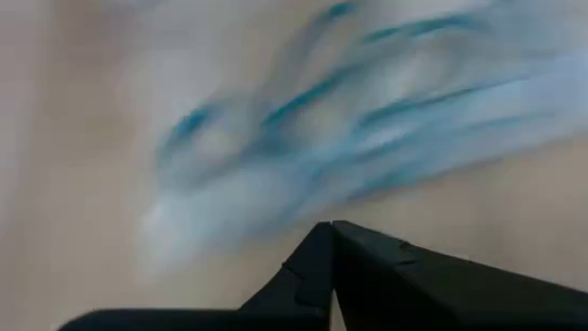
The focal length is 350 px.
(1) Estimate depth: the spot at [362, 41].
1. 18 centimeters 2. 12 centimeters
Solution: 2
(2) Estimate depth: the spot at [34, 161].
1. 13 centimeters 2. 27 centimeters 3. 19 centimeters
Solution: 1
(3) Estimate depth: the spot at [354, 85].
1. 41 centimeters 2. 22 centimeters 3. 12 centimeters
Solution: 3
(4) Estimate depth: the spot at [548, 73].
1. 23 centimeters 2. 11 centimeters
Solution: 2
